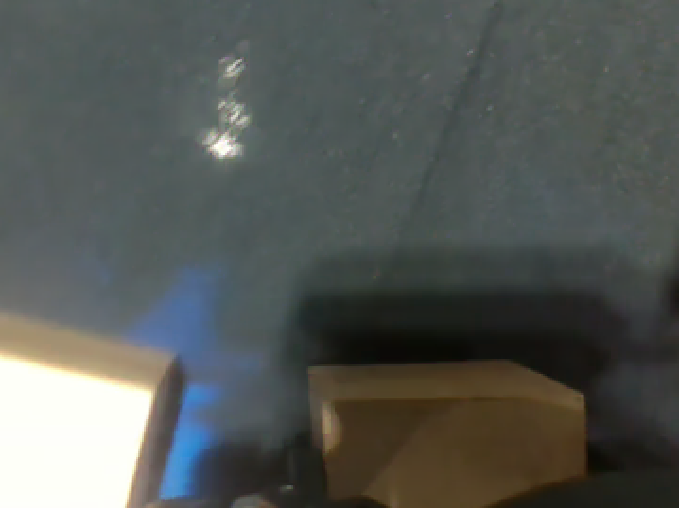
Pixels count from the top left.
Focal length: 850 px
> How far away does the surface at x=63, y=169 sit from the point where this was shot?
24.5cm
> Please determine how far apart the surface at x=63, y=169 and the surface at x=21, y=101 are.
2.2cm
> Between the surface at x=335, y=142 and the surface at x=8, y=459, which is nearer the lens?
The surface at x=8, y=459
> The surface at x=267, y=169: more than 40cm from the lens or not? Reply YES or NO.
NO
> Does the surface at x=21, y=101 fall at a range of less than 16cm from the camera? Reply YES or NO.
NO
